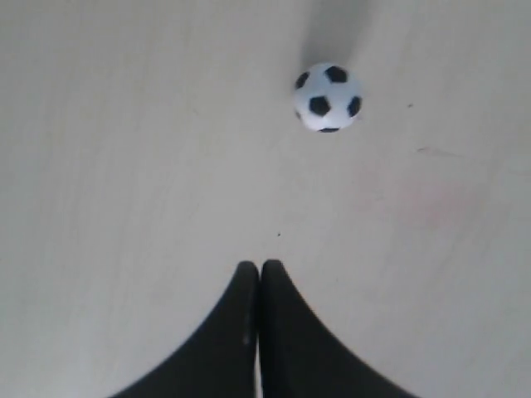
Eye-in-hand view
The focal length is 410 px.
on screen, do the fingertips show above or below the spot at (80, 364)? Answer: The fingertips appear above the spot at (80, 364) in the 2D image.
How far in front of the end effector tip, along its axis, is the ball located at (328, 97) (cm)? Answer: Approx. 10 cm.
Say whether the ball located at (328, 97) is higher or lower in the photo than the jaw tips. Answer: The ball located at (328, 97) is higher in the photo.
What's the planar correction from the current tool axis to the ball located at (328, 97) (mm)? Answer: It's 32 mm to the right and 42 mm up.
